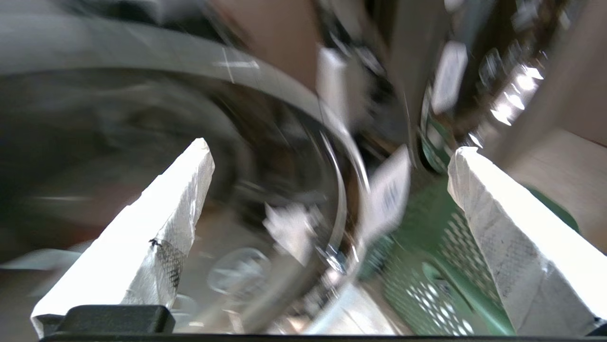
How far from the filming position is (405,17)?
38.2cm
